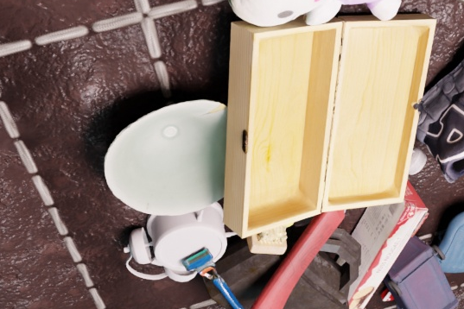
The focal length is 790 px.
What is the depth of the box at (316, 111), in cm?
94.3
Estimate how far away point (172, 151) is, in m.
0.91
